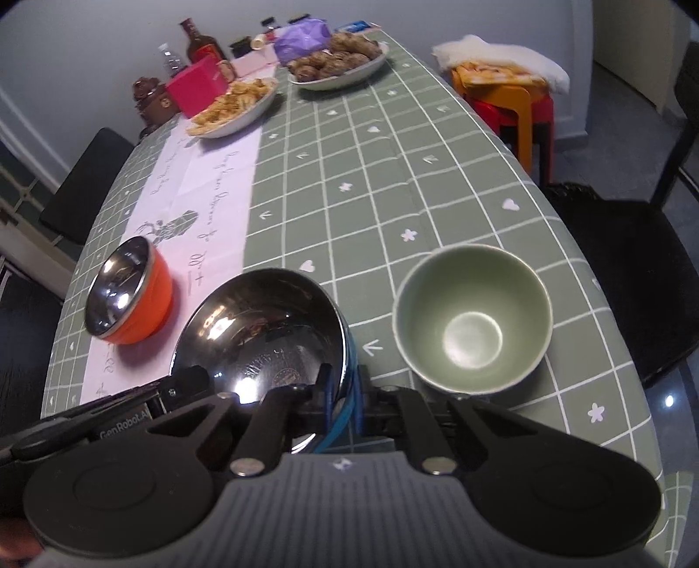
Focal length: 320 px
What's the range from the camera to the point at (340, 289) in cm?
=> 27.7cm.
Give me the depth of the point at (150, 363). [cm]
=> 31.0cm.
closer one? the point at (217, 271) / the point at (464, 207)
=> The point at (464, 207).
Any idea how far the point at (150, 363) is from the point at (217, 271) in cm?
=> 12.8cm.
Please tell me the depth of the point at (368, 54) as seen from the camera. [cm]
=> 43.0cm.
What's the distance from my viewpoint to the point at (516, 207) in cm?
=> 25.5cm.
